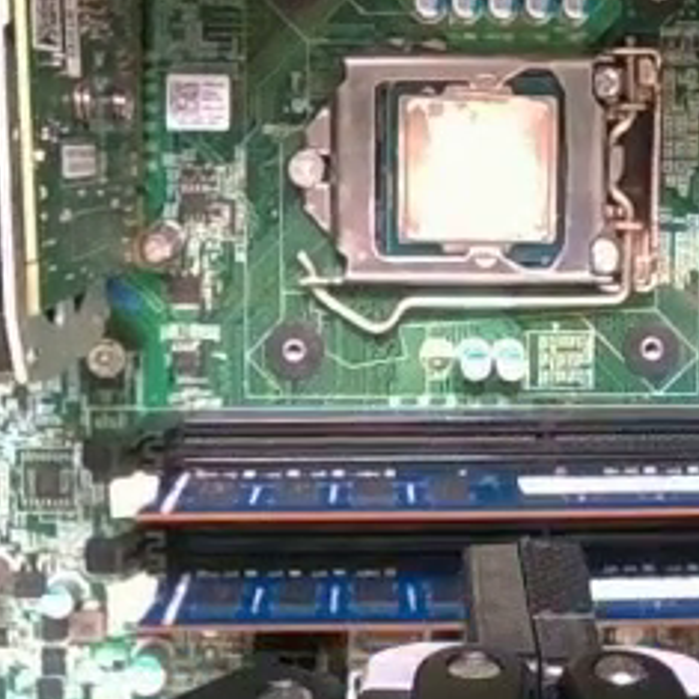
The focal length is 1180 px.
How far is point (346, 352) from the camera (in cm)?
24.6
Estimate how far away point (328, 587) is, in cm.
22.8
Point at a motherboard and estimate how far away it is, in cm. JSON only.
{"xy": [281, 7], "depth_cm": 24.1}
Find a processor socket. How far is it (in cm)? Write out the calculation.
Position in the image: (444, 168)
Edges: (290, 169), (655, 169)
Apparent size = 655 − 290 = 365 px
Actual size ≈ 7.5 cm
Depth = focal length × actual size ÷ apparent size = 1180 × 7.5 ÷ 365 = 24.2 cm
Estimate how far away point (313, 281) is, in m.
0.242
